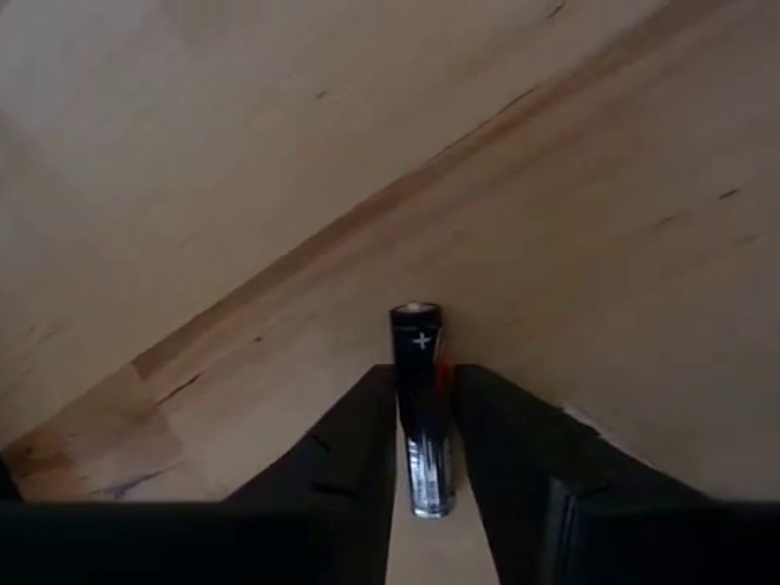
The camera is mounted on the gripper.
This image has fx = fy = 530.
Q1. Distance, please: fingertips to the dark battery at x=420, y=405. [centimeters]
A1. The fingertips are 0.9 centimeters from the dark battery at x=420, y=405.

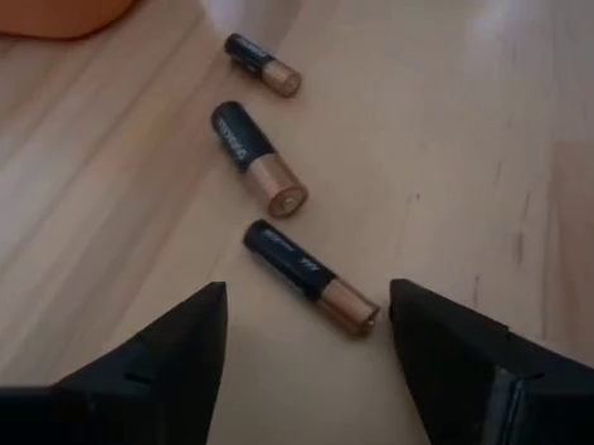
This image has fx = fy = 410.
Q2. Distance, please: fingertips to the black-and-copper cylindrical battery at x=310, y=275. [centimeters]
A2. The fingertips are 0.7 centimeters from the black-and-copper cylindrical battery at x=310, y=275.

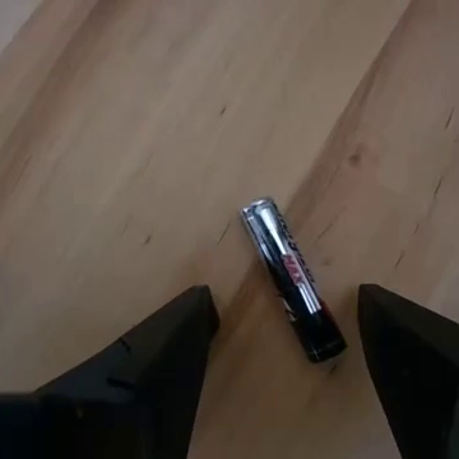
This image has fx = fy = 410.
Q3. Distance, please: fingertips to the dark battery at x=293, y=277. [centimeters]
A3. The fingertips are 1.0 centimeters from the dark battery at x=293, y=277.

